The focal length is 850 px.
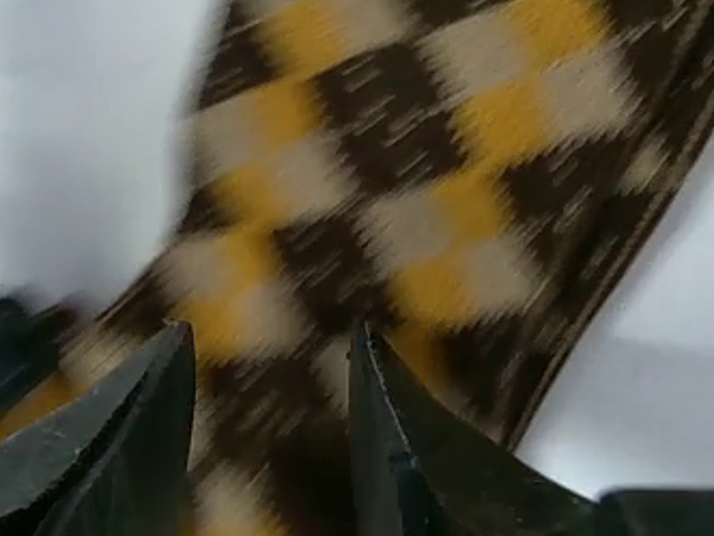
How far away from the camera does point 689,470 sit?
5.53 inches

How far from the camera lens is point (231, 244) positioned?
166 millimetres

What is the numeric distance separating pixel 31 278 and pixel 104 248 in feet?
0.095

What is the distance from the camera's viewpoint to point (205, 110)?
161 millimetres

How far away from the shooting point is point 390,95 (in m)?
0.142

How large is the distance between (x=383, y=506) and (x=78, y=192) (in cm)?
12.5

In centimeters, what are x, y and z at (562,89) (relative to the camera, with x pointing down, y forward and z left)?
(-2.7, 12.7, -3.0)

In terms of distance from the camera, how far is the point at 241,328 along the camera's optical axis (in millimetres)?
171

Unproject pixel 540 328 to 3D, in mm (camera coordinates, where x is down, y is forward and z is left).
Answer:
(10, 142, -30)

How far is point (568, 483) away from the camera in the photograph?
0.152 m

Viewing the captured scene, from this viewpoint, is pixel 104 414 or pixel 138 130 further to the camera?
pixel 138 130

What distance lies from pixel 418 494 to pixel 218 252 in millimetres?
99

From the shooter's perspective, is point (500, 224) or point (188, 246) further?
point (188, 246)

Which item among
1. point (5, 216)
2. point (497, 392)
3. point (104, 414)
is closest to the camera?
point (104, 414)

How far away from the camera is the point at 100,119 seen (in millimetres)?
179

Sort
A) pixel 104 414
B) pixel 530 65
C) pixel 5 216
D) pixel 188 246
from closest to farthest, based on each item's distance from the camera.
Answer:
pixel 104 414 < pixel 530 65 < pixel 188 246 < pixel 5 216

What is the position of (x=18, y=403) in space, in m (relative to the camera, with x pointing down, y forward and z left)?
(0.032, 0.197, 0.081)

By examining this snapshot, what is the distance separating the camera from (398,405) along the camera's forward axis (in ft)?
0.342

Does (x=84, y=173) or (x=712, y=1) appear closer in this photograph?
(x=712, y=1)

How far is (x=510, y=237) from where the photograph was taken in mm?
138

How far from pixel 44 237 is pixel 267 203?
0.235ft

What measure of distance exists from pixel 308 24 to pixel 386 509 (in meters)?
0.089
